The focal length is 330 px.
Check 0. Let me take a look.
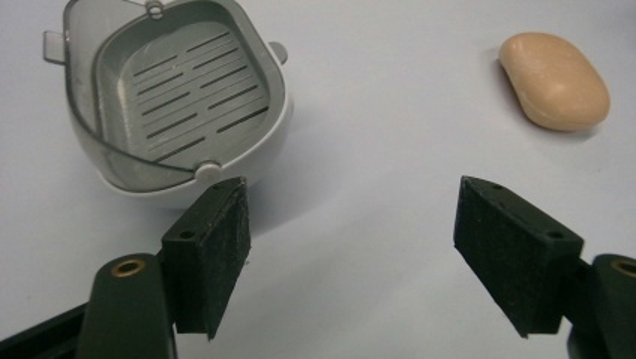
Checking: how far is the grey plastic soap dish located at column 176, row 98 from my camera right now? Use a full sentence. Relative to the camera, the grey plastic soap dish located at column 176, row 98 sits at a depth of 16.1 cm.
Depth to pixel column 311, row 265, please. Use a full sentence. The distance from the camera to pixel column 311, row 265 is 14.7 cm.
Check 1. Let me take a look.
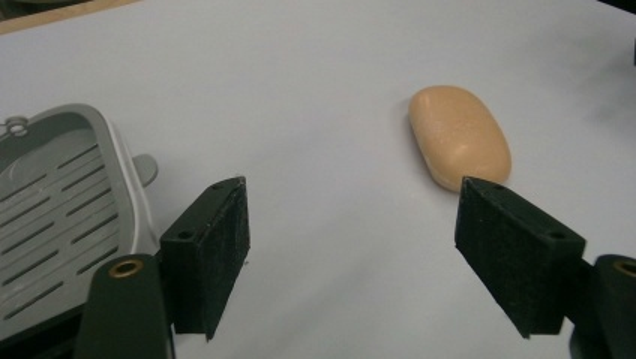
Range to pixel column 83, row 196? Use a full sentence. In this image, the depth of pixel column 83, row 196 is roughly 15.3 cm.
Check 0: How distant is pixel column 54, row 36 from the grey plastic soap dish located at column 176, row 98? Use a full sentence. The distance from the grey plastic soap dish located at column 176, row 98 to pixel column 54, row 36 is 5.0 cm.
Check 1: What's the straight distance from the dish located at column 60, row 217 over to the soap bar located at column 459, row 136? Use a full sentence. The direct distance between the dish located at column 60, row 217 and the soap bar located at column 459, row 136 works out to 22.0 cm.
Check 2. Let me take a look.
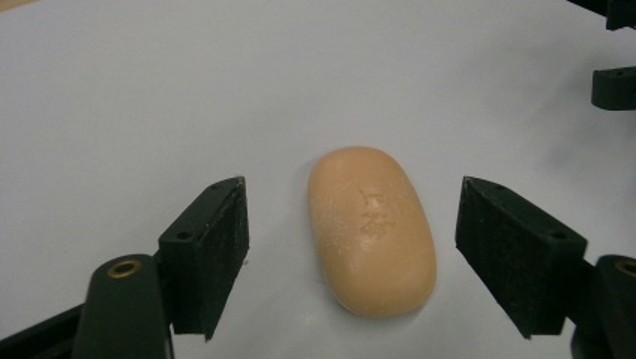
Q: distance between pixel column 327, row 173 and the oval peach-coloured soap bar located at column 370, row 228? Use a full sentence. The distance separating pixel column 327, row 173 and the oval peach-coloured soap bar located at column 370, row 228 is roughly 3.7 cm.
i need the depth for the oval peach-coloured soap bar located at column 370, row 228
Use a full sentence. The depth at the oval peach-coloured soap bar located at column 370, row 228 is 15.1 cm.
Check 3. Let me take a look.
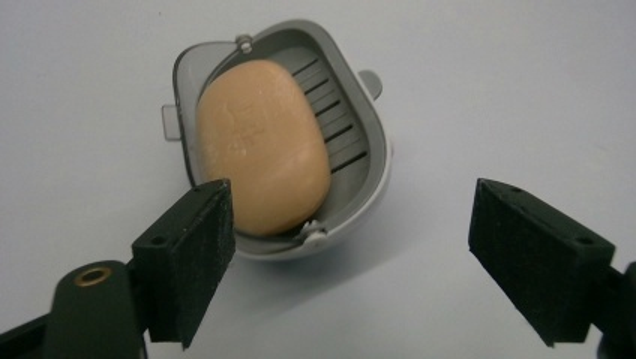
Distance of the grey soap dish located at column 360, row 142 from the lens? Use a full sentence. Seen from the camera, the grey soap dish located at column 360, row 142 lies at a depth of 15.4 cm.
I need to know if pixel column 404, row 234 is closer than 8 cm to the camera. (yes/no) no
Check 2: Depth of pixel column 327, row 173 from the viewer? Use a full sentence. In camera coordinates, pixel column 327, row 173 has a depth of 16.9 cm.
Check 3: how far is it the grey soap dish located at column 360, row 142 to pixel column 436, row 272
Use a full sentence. The vector from the grey soap dish located at column 360, row 142 to pixel column 436, row 272 has a length of 7.5 cm.
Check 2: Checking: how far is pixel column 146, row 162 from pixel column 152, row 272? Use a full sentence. The real-world distance between pixel column 146, row 162 and pixel column 152, row 272 is approximately 15.1 cm.
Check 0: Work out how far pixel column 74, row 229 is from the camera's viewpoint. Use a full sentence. Measured from the camera, pixel column 74, row 229 is 14.9 cm away.
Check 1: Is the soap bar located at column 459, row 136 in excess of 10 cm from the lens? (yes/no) yes
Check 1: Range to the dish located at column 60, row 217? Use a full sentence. The estimated depth of the dish located at column 60, row 217 from the camera is 15.0 cm.
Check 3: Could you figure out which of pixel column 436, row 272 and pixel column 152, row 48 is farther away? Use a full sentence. Between pixel column 436, row 272 and pixel column 152, row 48, the object deeper in the scene is pixel column 152, row 48.
